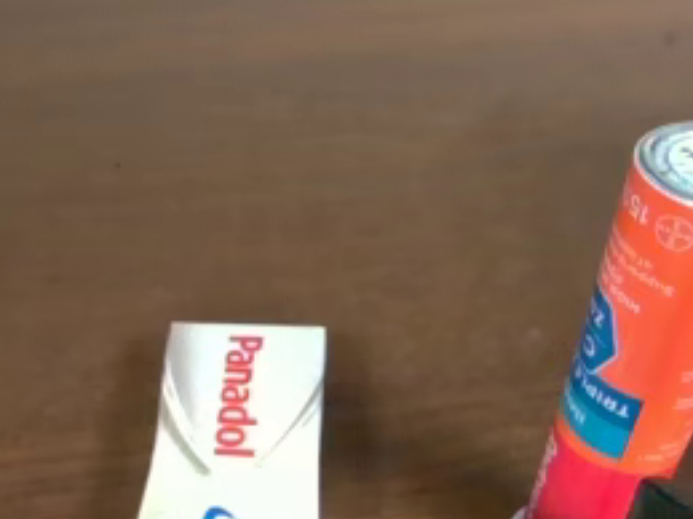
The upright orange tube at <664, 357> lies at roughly 18 cm from the camera.
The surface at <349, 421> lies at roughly 29 cm from the camera.
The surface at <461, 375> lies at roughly 30 cm from the camera.
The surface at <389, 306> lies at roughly 33 cm from the camera.
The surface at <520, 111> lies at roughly 43 cm from the camera.
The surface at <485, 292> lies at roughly 33 cm from the camera.
